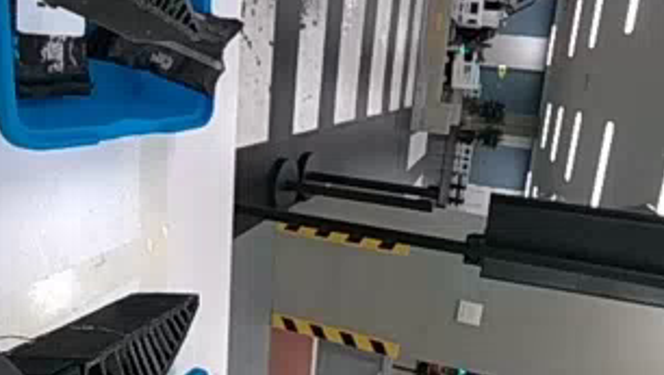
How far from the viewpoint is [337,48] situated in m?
3.280

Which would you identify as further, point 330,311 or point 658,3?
point 658,3

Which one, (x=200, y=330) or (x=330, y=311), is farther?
(x=330, y=311)

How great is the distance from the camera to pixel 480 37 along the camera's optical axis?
9.393 metres

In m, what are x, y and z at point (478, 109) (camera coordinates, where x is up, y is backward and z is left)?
(1.998, -11.656, -3.746)

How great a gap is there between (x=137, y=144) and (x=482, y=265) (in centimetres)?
151.0

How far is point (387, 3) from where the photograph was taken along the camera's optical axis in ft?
14.355

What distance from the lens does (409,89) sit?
6208 millimetres

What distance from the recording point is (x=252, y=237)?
2551 mm

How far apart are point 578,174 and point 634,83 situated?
2.152 meters

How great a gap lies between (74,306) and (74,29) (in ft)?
0.903

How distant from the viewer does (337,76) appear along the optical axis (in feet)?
11.082

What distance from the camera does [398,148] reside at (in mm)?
6098

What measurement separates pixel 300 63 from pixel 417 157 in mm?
5333

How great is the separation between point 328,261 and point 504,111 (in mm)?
10047

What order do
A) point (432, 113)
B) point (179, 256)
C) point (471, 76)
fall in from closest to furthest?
point (179, 256), point (432, 113), point (471, 76)

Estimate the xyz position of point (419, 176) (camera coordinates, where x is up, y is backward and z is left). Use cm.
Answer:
(20.0, -833.6, -158.8)

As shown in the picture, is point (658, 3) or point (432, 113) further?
point (432, 113)

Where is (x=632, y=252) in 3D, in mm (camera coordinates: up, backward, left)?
(-229, -1567, -1050)

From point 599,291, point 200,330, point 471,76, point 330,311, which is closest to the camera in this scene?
point 200,330

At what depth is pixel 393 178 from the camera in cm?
618.3

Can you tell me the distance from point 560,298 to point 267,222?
5.311ft

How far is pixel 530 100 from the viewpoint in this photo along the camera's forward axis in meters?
11.201
